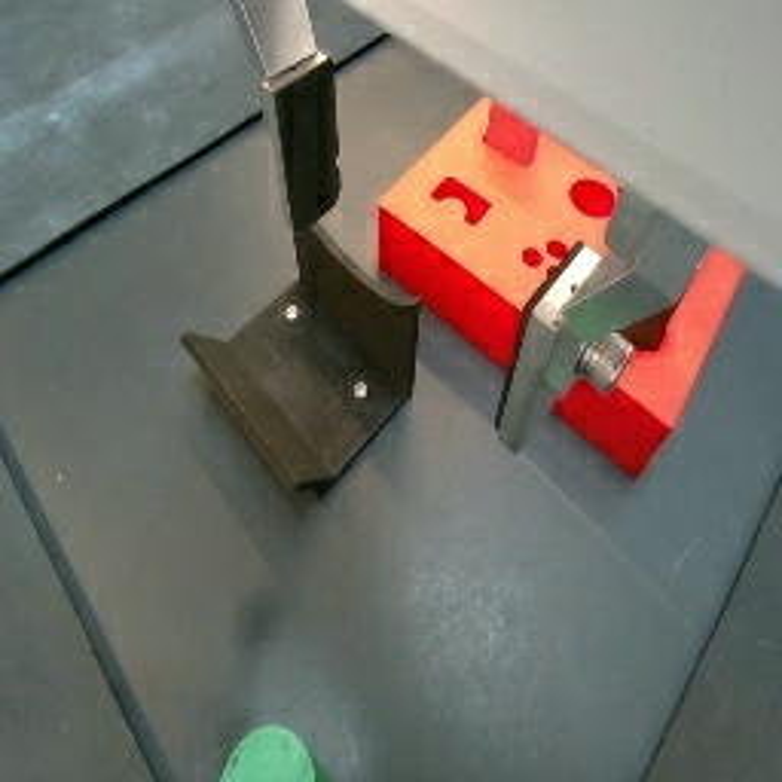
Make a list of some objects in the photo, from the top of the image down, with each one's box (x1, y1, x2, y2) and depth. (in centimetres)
red block with holes: [379, 101, 742, 477], 35.4 cm
black metal bracket: [183, 226, 418, 492], 34.4 cm

